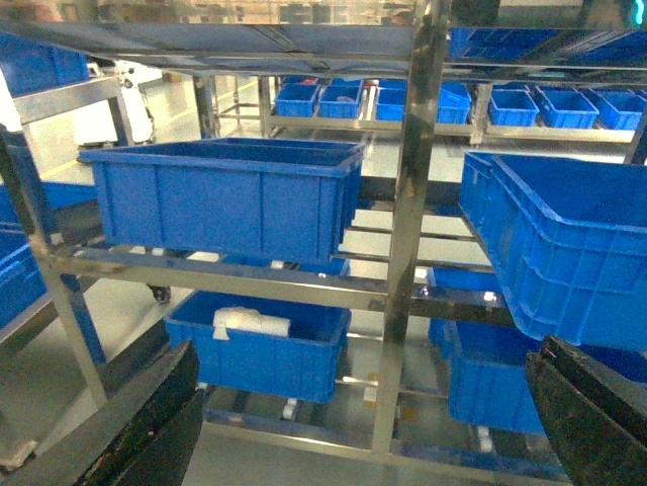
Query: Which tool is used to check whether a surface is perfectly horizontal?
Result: A spirit level.
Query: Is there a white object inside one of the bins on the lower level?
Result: Yes, a white object lies in a bin on the lower level.
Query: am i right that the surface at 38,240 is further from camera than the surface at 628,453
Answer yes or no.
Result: Yes.
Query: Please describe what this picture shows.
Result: The picture shows metal shelving units holding numerous blue bins, with dark gripper parts visible at the lower left and lower right edges.
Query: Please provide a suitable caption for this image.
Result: Storage containers arranged on metal racks in an indoor space.
